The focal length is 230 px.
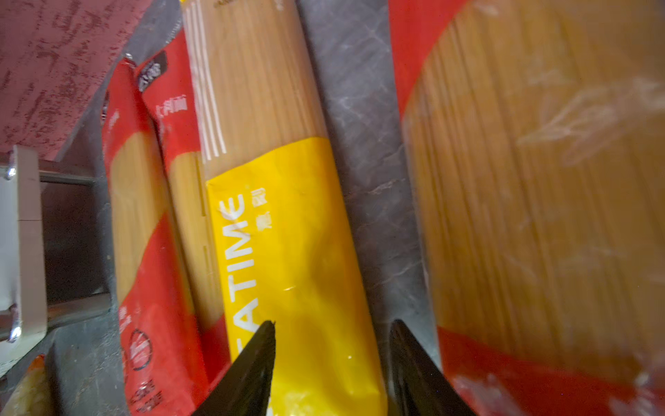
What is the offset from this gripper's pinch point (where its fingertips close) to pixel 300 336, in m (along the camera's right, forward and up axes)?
(-0.012, 0.017, -0.009)

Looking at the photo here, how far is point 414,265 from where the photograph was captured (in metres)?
0.116

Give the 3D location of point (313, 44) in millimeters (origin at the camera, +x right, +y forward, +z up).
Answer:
(-10, 155, 97)

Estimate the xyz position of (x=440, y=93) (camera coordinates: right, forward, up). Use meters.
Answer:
(0.043, 0.089, 0.039)

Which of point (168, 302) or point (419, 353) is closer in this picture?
point (419, 353)

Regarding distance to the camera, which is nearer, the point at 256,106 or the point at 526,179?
the point at 526,179

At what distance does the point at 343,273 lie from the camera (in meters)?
0.114

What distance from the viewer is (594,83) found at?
6.5cm

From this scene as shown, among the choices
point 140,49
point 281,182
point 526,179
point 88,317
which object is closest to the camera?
point 526,179

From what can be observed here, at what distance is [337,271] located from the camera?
4.48 inches

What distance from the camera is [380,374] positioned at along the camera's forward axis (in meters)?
0.107

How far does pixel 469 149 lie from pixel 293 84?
3.87 inches

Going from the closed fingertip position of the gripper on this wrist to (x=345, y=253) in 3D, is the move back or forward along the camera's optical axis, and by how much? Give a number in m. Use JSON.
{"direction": "forward", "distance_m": 0.022}

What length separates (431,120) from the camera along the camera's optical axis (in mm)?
93

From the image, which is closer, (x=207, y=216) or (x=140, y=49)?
(x=207, y=216)

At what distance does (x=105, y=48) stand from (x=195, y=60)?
0.910 feet

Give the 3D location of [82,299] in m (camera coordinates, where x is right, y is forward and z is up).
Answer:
(-0.260, 0.247, -0.096)

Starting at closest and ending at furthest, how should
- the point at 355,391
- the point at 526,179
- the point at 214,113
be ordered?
the point at 526,179, the point at 355,391, the point at 214,113

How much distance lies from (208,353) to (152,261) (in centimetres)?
6.2

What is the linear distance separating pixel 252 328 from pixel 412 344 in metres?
0.079

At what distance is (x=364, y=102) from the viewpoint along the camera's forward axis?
135 mm

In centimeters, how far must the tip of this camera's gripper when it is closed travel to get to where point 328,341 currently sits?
1.6

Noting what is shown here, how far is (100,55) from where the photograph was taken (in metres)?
0.317

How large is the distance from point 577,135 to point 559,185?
1.3 centimetres

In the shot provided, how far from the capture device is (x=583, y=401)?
0.199 ft

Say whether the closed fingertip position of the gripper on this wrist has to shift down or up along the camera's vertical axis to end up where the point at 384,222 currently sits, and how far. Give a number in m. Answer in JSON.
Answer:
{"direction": "up", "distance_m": 0.040}

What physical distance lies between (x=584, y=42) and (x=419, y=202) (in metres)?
0.065
